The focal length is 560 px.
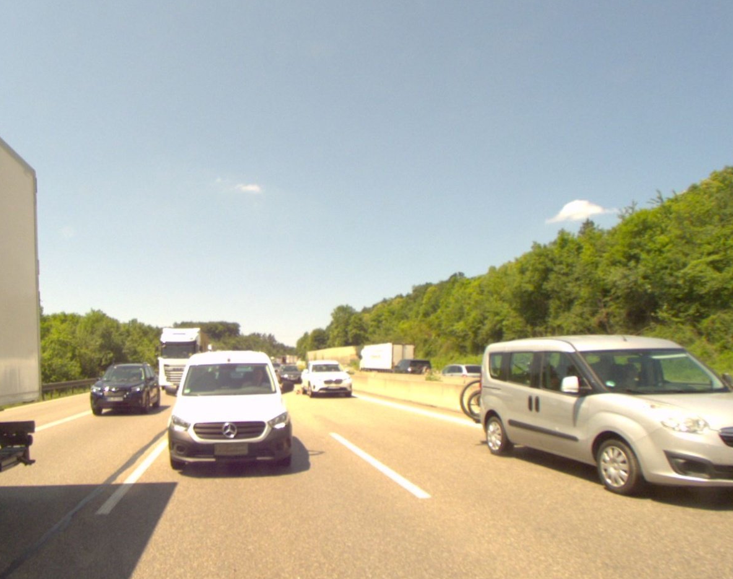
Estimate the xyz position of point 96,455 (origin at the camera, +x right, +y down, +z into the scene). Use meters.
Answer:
(-5.12, 3.12, 9.56)

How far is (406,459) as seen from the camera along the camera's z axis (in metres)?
9.65

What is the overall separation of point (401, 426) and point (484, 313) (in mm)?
70507

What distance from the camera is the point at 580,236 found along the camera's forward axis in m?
75.2

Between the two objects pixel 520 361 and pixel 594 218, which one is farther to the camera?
pixel 594 218

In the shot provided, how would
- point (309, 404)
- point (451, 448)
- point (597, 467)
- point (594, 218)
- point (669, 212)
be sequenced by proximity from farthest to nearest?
1. point (594, 218)
2. point (669, 212)
3. point (309, 404)
4. point (451, 448)
5. point (597, 467)

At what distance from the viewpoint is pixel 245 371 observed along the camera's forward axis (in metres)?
8.90

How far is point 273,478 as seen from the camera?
7.79 meters

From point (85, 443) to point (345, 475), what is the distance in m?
6.47

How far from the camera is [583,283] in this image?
6260 centimetres

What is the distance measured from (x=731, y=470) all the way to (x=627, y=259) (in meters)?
56.0

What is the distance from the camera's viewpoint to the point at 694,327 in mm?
50998

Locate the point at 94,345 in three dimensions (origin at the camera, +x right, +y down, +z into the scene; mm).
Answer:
(-30650, 6128, 58120)

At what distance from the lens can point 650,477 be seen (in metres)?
6.34

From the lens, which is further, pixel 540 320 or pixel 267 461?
pixel 540 320

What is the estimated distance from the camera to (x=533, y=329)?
246ft

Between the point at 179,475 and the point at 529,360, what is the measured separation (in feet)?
17.3

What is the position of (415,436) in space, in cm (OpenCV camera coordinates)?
(95, 327, 1261)

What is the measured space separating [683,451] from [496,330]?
75.2m

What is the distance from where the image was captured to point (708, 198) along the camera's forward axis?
211ft

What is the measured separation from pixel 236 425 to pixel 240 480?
1.02 m

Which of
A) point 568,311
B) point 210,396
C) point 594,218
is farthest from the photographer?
point 594,218
